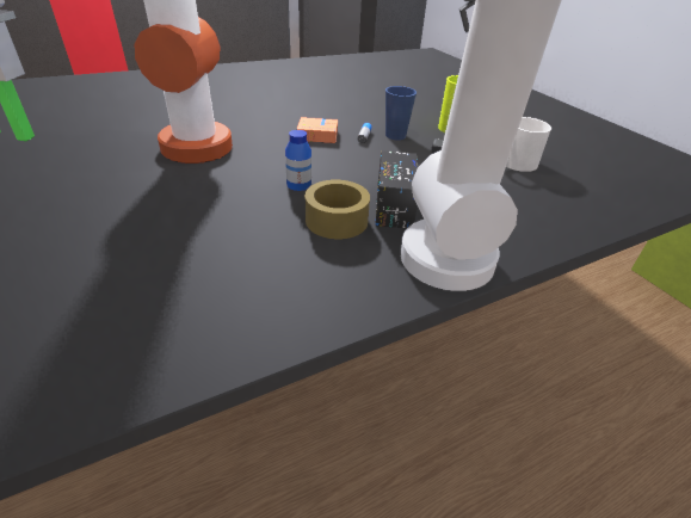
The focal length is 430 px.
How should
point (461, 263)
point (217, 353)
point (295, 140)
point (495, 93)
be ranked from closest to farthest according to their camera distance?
point (495, 93), point (217, 353), point (461, 263), point (295, 140)

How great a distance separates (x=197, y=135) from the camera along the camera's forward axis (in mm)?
844

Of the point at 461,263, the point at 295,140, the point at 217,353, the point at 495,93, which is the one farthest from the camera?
the point at 295,140

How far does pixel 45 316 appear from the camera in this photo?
53.0cm

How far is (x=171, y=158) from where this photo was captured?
0.846 m

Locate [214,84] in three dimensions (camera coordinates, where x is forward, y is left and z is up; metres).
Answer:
(1.220, 0.366, 0.490)

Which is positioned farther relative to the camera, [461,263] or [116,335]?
[461,263]

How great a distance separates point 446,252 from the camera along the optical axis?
1.830 ft

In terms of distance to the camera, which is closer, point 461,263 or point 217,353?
point 217,353

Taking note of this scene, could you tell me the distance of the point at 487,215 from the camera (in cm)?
52.9

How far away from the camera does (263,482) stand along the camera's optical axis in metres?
1.138

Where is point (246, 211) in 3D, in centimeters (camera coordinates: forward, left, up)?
(72.6, 16.4, 7.9)

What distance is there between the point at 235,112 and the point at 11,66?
2.250 feet

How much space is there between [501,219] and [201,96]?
59.3 centimetres

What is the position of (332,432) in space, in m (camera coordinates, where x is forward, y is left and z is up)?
(1.251, 0.036, -0.498)

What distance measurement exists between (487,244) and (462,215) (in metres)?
0.065

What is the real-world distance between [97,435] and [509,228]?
505 millimetres

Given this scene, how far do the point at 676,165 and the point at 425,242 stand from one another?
2.406 feet

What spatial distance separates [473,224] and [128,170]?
641 mm

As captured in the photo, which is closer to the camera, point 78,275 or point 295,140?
point 78,275

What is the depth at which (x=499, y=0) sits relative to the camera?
0.408 meters

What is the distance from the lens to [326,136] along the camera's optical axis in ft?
3.094

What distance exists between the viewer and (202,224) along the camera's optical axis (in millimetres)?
691
